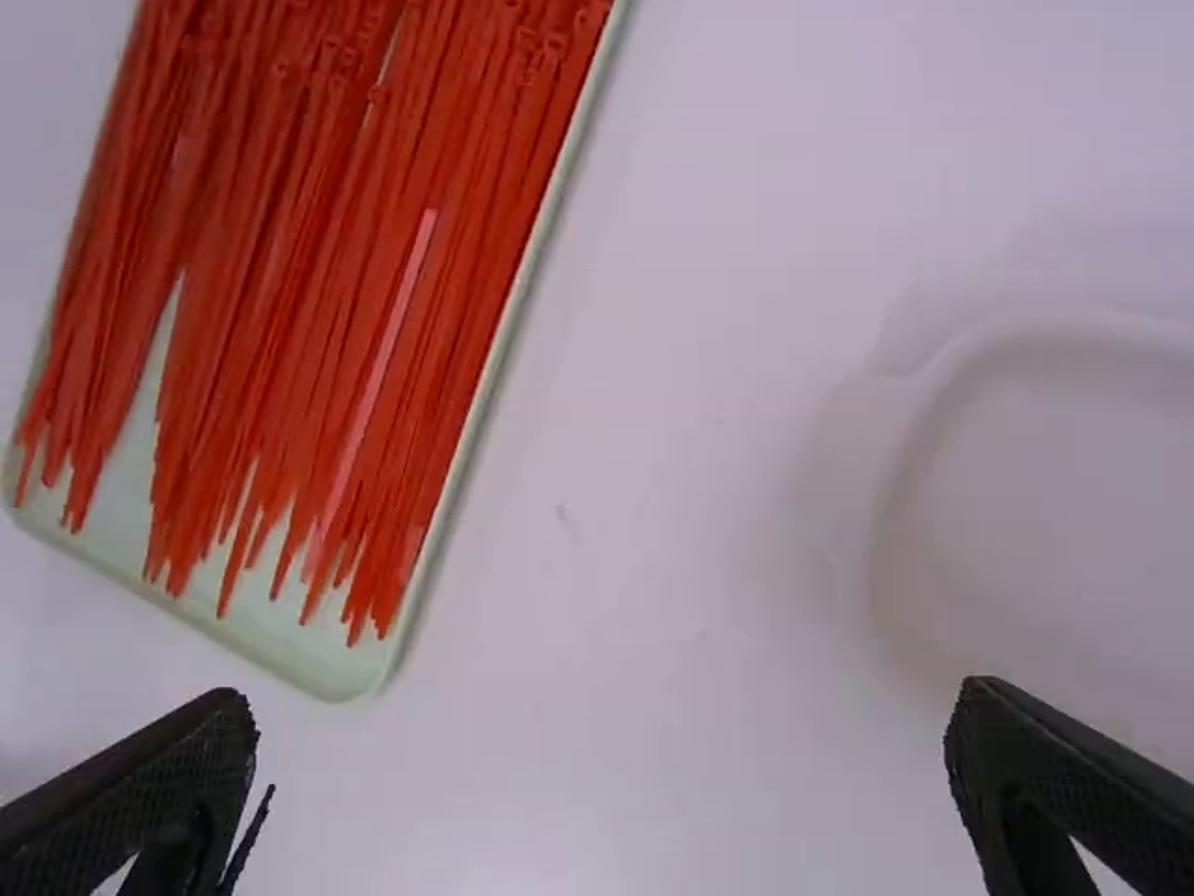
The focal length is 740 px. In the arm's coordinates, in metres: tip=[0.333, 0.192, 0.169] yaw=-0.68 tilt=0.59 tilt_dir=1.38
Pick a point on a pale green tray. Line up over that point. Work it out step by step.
Pale green tray: pixel (308, 654)
Spot straight below the gripper: (762, 573)
Error right in the picture ≈ -0.212 m
Error up in the picture ≈ -0.042 m
Picture right, in the arm's axes = (cos(yaw), sin(yaw)) = (cos(-0.68), sin(-0.68)) = (0.778, -0.629)
Picture up, in the arm's axes = (-sin(yaw), cos(yaw)) = (0.629, 0.778)
Move = error right × picture right + error up × picture up = -0.212 × (0.778, -0.629) + (-0.042) × (0.629, 0.778) = (-0.191, 0.101) m
Goal = tip + move = (0.333, 0.192) + (-0.191, 0.101) = (0.142, 0.293) m
Length of the move = √((-0.191)² + 0.101²) = 0.216 m
Already lined up (within 0.02 m)? 0.216 ≥ 0.02, so no
